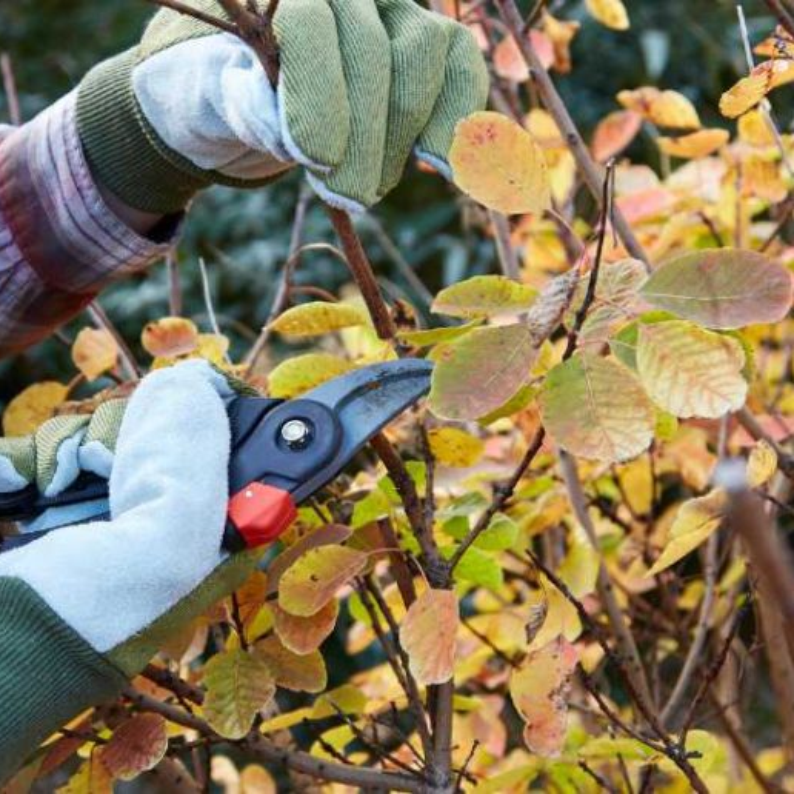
which nearer the pruning shears vs the green knit cuff at (x=136, y=145) = The pruning shears.
width (the pruning shears) = 6.1 centimetres.
the red safety latch real width = 2.5 centimetres.
bigger (the yellow leaf at (x=543, y=694) or the pruning shears) = The pruning shears.
the green knit cuff at (x=136, y=145) measured width = 8.3 centimetres.
3D distance between the green knit cuff at (x=136, y=145) and the pruning shears at (x=254, y=460) = 24.7 centimetres.
